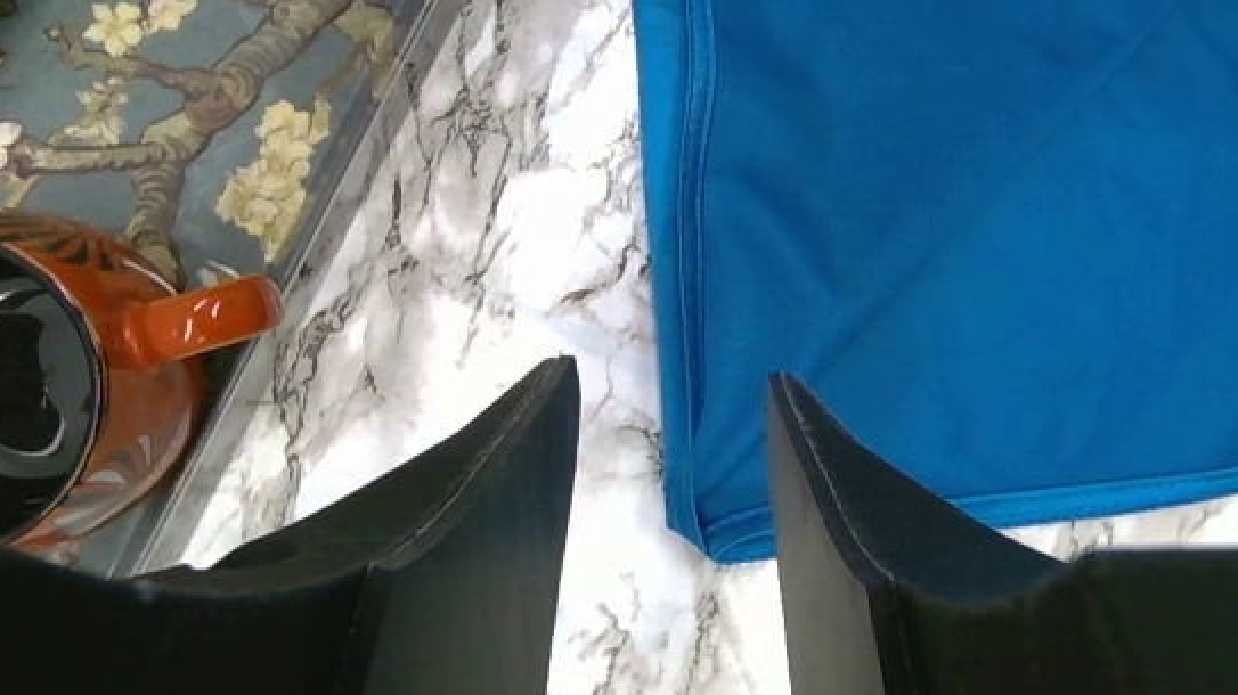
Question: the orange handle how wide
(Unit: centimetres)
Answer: 1.3 centimeters

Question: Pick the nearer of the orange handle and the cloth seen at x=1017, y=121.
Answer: the orange handle

